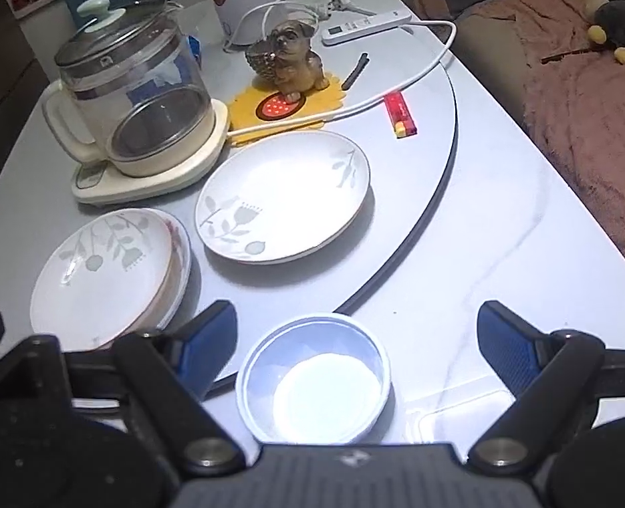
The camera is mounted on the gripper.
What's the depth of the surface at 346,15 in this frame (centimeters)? 82.1 centimeters
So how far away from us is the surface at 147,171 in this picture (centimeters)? 57.5 centimeters
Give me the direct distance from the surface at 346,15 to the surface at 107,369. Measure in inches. 34.0 inches
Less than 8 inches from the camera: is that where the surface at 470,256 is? no
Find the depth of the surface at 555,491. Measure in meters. 0.048 meters
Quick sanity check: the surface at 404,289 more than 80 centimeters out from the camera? no
